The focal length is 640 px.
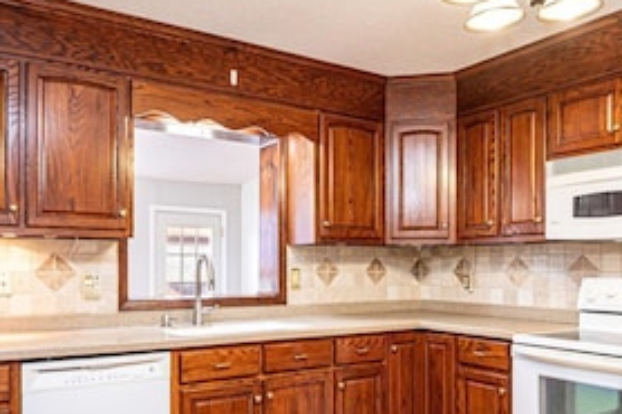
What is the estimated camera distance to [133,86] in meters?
3.04

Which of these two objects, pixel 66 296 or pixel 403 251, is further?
pixel 403 251

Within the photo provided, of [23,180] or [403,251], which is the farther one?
[403,251]

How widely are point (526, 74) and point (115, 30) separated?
2084mm

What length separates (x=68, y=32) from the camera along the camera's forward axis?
9.38 feet

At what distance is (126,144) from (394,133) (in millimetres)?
1648

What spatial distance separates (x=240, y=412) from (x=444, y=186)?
1.80 meters

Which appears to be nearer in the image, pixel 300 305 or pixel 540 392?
pixel 540 392

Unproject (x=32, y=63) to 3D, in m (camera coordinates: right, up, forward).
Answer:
(-1.20, 0.60, 2.77)

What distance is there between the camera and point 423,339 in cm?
348

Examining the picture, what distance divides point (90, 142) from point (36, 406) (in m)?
1.18

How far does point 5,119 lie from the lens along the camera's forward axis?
2.68 m

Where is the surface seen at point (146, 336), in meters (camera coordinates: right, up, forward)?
(-0.73, -0.58, 2.76)

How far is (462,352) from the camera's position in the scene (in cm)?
327

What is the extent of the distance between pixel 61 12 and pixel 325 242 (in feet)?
5.79

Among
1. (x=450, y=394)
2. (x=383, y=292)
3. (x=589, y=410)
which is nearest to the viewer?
(x=589, y=410)

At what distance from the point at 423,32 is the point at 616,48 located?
877mm

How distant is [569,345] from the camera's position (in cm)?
270

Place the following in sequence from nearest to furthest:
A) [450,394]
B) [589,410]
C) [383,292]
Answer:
[589,410] → [450,394] → [383,292]

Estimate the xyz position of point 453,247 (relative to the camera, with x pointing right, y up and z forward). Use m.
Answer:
(0.93, -0.28, 4.19)

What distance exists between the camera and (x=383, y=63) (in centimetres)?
369

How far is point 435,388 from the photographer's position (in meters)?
3.41

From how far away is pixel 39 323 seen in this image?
2.90 metres
